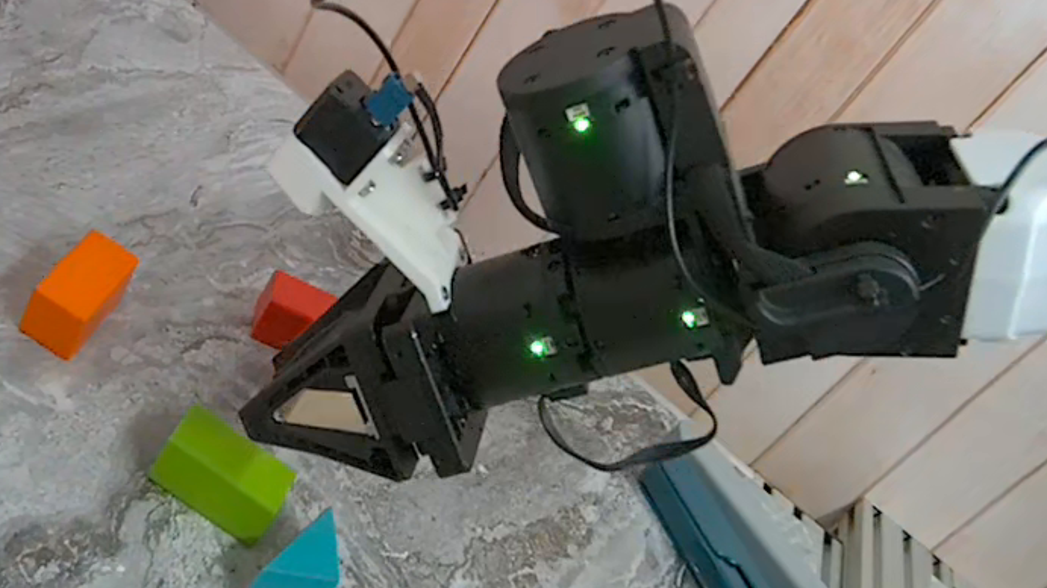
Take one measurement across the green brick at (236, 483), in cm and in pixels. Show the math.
Physical span ~ 6.0 cm
Edge pixels: (170, 438), (280, 513)
Span in pixels = sqrt((280 - 170)**2 + (513 - 438)**2) = 133 px
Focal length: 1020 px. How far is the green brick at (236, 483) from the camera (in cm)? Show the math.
Depth = focal length * physical span / span in pixels = 1020 * 6.0 / 133 = 46.0 cm
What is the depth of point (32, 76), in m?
0.630
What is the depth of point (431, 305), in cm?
39.9
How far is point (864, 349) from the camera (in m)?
0.359
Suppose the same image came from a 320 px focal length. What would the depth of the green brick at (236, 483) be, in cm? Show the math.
Depth = focal length * physical span / span in pixels = 320 * 6.0 / 133 = 14.4 cm
